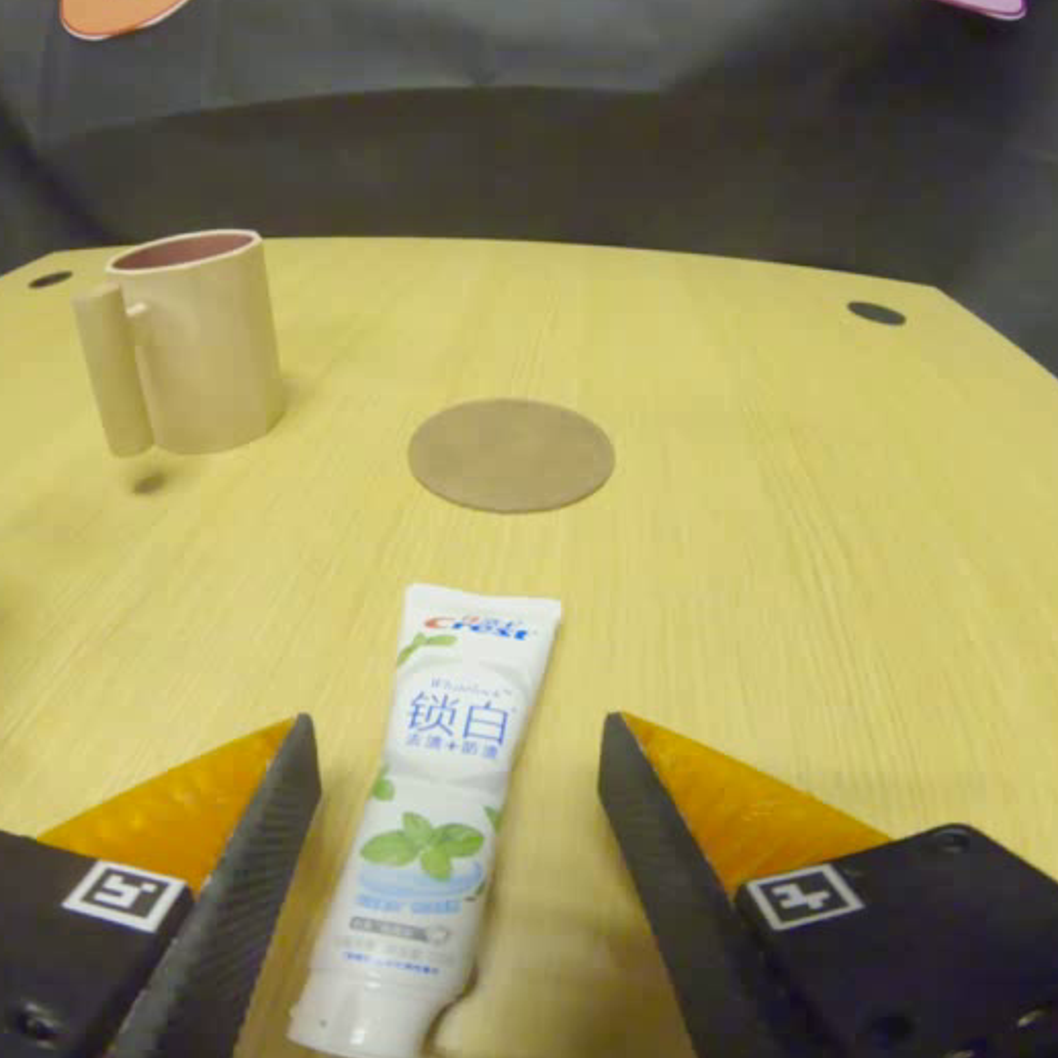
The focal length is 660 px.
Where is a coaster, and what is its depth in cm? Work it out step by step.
Pixel: (512, 455)
Opposite edges: (410, 456), (612, 456)
Size in pixels = 612 - 410 = 202 px
Actual size ≈ 9.4 cm
Depth = focal length × actual size / size in pixels = 660 × 9.4 / 202 = 30.7 cm
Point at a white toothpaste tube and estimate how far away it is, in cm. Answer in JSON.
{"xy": [475, 639], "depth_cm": 19.0}
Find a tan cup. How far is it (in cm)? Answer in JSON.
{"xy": [177, 318], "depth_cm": 26.4}
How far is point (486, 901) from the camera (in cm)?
12.5
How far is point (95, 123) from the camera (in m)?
0.646
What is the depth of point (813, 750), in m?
0.157
